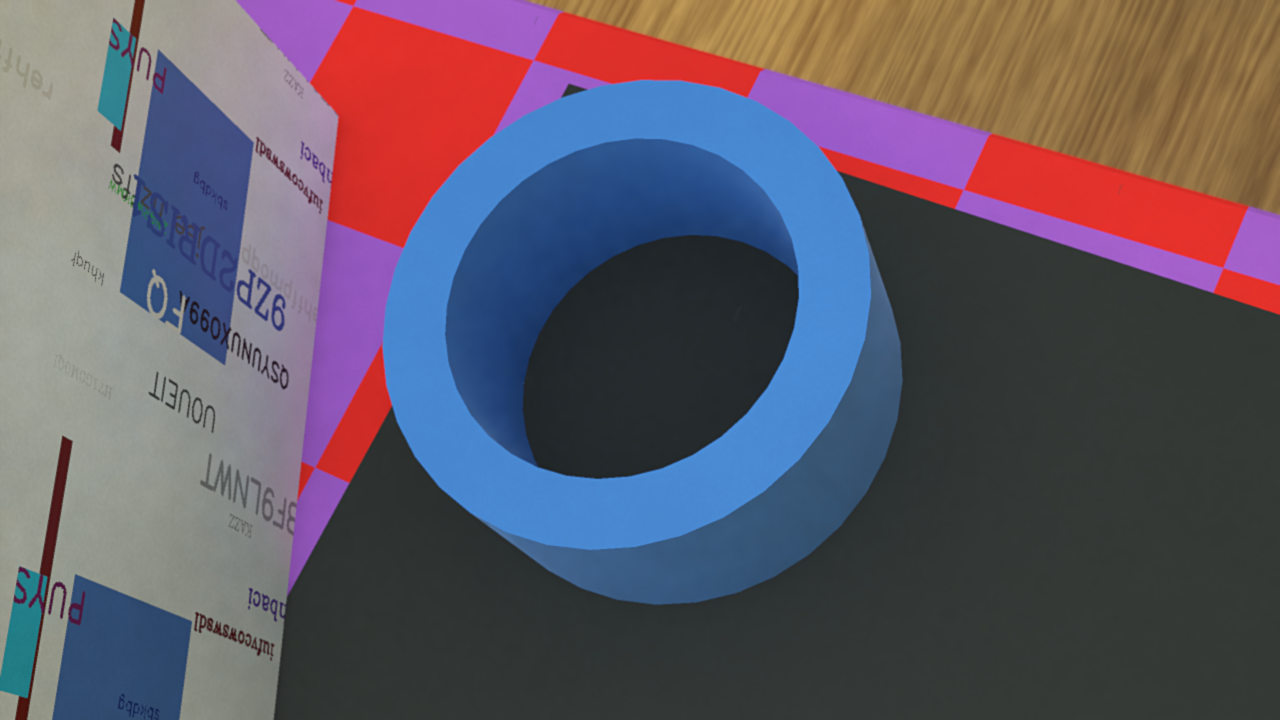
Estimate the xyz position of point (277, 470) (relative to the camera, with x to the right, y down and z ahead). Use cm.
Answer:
(-8.6, 2.6, 37.7)

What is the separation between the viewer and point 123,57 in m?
0.329

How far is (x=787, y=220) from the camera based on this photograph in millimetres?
323

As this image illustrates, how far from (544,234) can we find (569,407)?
42mm

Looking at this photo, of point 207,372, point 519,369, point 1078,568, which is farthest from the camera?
point 519,369

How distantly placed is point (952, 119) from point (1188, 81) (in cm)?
18.1

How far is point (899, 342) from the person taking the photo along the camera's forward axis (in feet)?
1.168

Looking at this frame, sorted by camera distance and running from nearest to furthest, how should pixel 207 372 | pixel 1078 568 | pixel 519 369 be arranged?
1. pixel 1078 568
2. pixel 207 372
3. pixel 519 369

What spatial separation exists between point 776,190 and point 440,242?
0.074 metres

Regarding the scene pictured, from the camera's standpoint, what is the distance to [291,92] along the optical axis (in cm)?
40.0

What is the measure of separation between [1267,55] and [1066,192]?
3.166ft

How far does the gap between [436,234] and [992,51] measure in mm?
1025

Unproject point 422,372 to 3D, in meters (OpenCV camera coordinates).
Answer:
(-0.046, 0.003, 0.334)

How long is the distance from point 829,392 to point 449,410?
0.079 m

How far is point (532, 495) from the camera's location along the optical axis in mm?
316

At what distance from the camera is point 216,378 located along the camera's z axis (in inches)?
13.93

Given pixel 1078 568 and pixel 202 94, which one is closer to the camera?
pixel 1078 568

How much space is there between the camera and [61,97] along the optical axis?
1.007 feet

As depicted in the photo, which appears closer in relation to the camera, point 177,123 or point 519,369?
point 177,123

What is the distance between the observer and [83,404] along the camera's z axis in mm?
306

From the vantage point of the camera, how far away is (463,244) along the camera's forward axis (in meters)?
0.342

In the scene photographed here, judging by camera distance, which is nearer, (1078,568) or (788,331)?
(1078,568)

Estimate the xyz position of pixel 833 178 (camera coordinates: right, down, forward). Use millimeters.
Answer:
(39, -37, 323)
